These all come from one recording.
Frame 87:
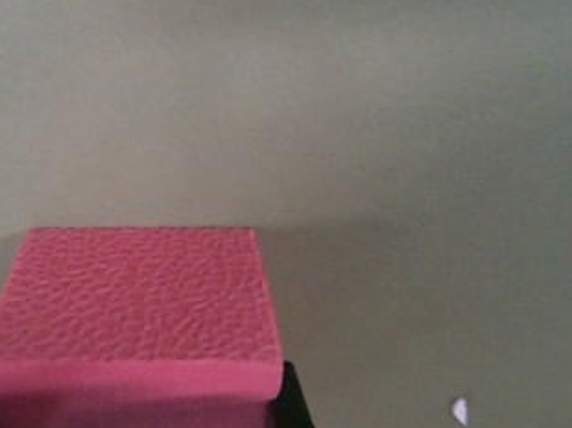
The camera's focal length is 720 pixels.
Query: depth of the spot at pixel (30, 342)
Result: It's about 5.1 inches away.
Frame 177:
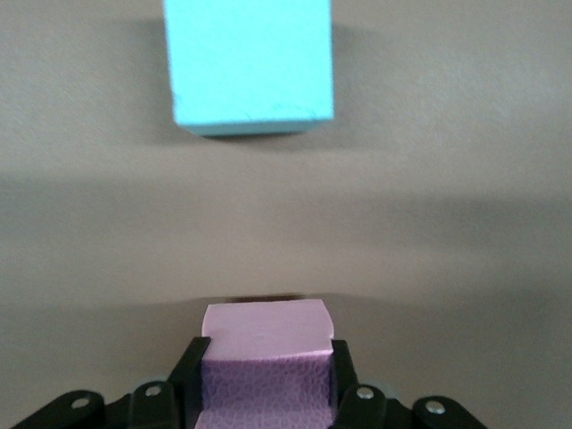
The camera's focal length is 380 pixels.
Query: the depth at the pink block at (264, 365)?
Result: 5.3 inches from the camera.
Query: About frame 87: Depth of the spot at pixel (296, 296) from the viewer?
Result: I'd say 7.8 inches.
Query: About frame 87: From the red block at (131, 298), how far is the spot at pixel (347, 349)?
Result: Around 3.1 inches, point to point.
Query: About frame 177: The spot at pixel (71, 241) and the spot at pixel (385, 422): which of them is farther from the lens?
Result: The spot at pixel (71, 241), it's more distant.
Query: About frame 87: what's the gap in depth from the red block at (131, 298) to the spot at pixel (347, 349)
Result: Depth difference is 2.3 inches.
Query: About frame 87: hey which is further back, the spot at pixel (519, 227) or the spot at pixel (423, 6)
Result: The more distant is the spot at pixel (519, 227).
